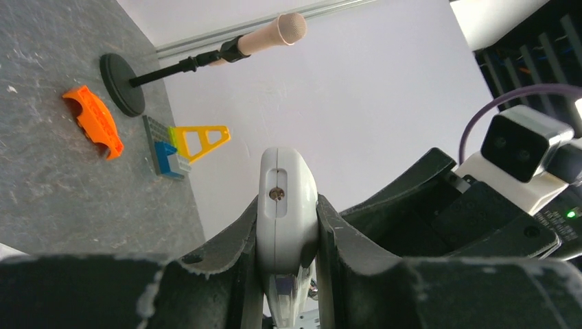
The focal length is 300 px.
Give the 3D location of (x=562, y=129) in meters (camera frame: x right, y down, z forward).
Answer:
(0.171, -0.022, 0.187)

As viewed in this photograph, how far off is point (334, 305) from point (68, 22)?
1.811 ft

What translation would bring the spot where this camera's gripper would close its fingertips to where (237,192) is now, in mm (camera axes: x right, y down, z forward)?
(-161, 58, 678)

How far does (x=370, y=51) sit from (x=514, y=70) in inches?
75.02

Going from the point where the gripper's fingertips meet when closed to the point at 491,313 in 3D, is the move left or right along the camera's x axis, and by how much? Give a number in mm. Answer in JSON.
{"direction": "right", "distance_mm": 23}

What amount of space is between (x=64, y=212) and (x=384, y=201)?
0.325 metres

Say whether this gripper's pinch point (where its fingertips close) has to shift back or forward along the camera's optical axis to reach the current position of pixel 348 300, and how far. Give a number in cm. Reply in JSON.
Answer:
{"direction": "back", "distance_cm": 9.1}

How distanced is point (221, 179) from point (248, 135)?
0.148 m

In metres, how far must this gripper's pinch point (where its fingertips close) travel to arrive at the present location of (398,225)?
0.121

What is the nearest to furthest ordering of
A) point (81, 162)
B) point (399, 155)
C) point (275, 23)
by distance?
point (81, 162), point (275, 23), point (399, 155)

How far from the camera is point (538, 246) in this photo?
0.168 meters

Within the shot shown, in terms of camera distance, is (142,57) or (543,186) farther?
(142,57)

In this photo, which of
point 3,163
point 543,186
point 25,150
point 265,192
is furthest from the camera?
point 25,150

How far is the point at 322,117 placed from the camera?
0.869 m

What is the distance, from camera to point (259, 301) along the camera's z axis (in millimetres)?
104

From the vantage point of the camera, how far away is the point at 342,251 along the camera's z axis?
0.080 metres

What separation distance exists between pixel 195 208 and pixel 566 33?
2386 millimetres

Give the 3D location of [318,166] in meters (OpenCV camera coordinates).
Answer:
(0.064, 0.004, 0.845)

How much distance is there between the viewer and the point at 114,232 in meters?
0.387

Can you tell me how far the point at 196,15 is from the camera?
0.806 metres

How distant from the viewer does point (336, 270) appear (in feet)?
0.235

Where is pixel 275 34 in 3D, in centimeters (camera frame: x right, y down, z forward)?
(-3.3, -21.2, 47.9)

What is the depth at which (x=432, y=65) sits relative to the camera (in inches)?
35.49

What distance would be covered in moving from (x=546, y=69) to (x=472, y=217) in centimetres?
243.9

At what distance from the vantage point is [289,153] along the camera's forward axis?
107 millimetres

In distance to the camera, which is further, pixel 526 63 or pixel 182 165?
pixel 526 63

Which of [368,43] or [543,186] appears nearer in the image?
[543,186]
